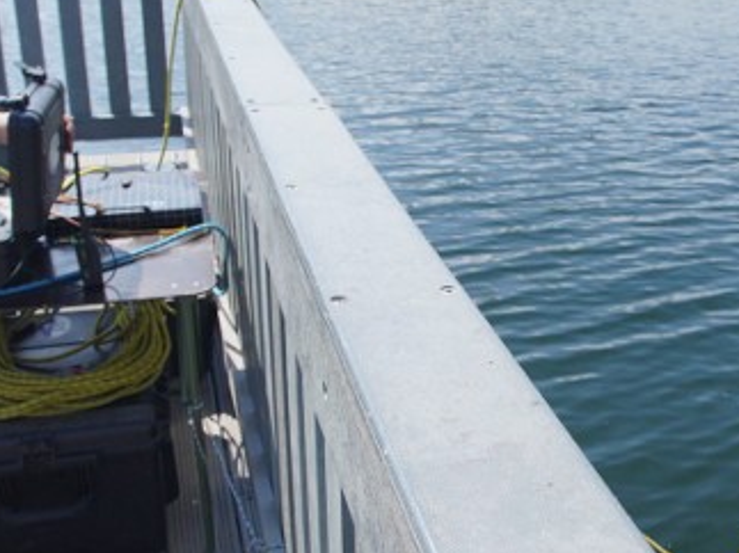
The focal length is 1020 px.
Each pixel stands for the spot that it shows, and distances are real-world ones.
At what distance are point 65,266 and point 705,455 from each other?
19.1ft

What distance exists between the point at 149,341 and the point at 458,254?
7831 mm

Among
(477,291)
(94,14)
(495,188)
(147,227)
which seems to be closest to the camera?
(147,227)

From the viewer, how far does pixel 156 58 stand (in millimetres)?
5235

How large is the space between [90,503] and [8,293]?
0.55m

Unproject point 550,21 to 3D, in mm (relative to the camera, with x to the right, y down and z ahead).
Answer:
(3830, -5331, 21387)

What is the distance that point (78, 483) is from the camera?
2641 mm

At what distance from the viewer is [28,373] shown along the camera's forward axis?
8.89ft

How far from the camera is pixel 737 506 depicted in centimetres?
670

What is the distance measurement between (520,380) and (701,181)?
11993mm

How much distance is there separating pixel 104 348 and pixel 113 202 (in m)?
0.45

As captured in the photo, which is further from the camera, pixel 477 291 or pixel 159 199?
pixel 477 291

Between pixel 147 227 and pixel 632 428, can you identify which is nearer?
pixel 147 227

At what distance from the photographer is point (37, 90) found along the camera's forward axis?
2.53m

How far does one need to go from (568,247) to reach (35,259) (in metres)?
8.56

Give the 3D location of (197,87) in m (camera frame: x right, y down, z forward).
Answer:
(-0.64, -0.73, 4.24)

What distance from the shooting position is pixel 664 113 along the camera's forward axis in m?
15.2

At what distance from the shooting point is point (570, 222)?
1118 centimetres

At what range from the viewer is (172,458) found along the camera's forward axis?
2.97 metres

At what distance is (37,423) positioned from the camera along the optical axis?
2629 mm

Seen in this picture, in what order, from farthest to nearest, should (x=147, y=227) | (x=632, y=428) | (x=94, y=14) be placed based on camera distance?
(x=94, y=14)
(x=632, y=428)
(x=147, y=227)

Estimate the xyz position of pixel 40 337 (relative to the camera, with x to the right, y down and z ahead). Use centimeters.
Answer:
(-83, 16, 285)

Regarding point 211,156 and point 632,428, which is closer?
point 211,156
